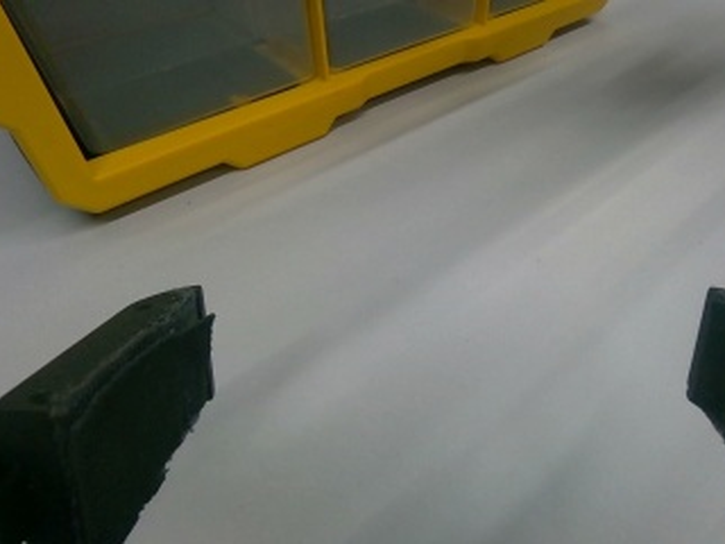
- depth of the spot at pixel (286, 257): 0.21m.
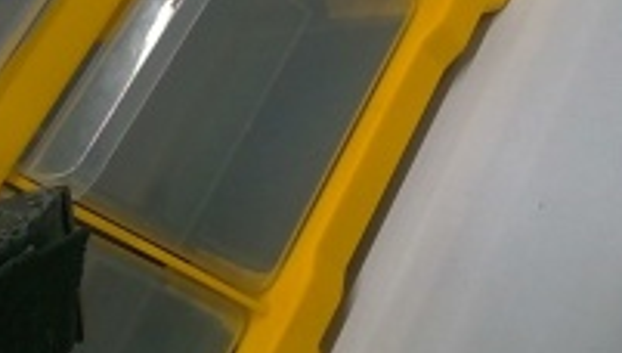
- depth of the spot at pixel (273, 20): 0.20m.
